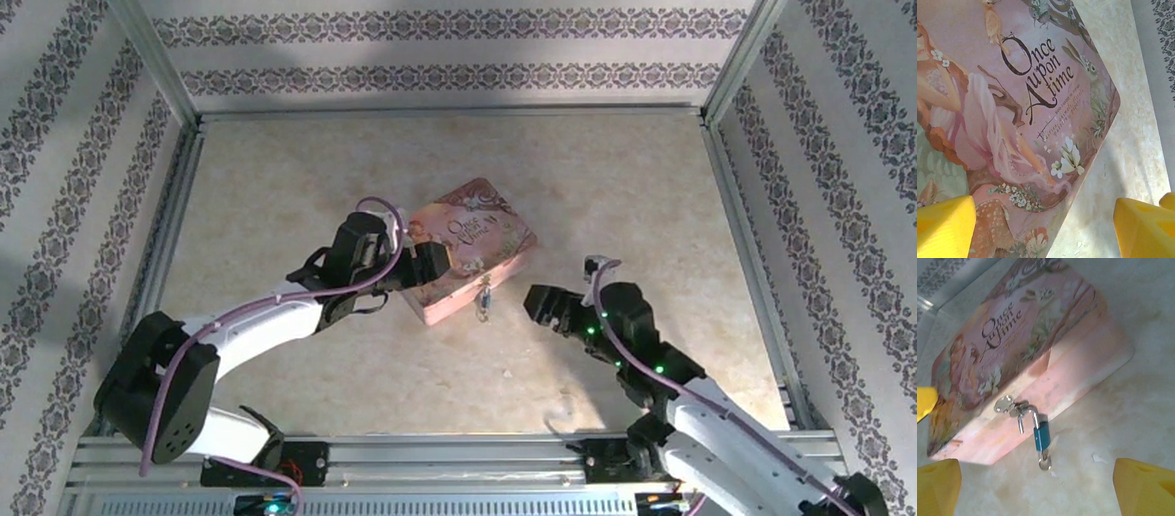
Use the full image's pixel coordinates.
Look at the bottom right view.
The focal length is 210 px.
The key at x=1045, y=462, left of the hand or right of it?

Right.

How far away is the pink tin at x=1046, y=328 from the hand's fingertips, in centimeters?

12.5 centimeters.

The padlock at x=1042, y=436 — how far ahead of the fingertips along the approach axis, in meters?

0.107 meters.

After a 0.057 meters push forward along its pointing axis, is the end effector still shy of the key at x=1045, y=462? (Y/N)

Y.

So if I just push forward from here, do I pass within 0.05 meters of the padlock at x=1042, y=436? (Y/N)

N.

